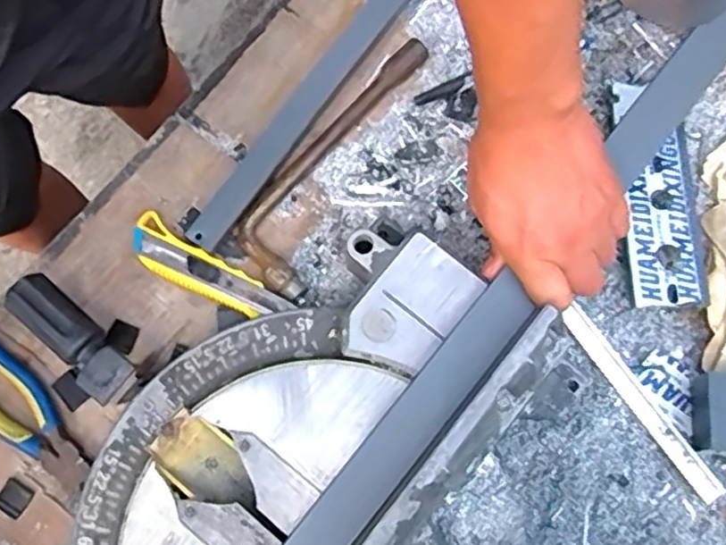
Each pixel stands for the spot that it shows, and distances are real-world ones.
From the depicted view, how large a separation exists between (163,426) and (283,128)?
0.281m

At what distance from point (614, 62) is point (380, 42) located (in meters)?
0.221

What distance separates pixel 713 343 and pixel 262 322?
1.260 feet

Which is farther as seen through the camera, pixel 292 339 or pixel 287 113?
pixel 287 113

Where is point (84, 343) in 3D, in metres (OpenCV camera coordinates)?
(-0.218, 0.056, 0.542)

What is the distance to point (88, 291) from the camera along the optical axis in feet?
1.941

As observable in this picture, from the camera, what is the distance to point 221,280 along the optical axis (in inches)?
23.06

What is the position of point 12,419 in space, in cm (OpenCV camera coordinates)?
(-29.1, 12.2, 57.2)

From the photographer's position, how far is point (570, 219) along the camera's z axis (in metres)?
0.475

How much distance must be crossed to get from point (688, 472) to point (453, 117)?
36.4cm

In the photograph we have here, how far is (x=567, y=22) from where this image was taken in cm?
38.3

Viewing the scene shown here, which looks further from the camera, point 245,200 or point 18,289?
point 245,200

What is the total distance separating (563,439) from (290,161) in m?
0.336

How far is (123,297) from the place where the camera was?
1.960 ft

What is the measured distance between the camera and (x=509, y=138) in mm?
456

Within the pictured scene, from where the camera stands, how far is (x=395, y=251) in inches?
21.49

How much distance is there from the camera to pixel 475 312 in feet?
1.705

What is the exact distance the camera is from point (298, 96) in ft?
2.087

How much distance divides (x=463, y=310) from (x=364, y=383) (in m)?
0.093

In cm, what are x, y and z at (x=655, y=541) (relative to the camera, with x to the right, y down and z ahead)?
(23.5, 21.7, 56.3)
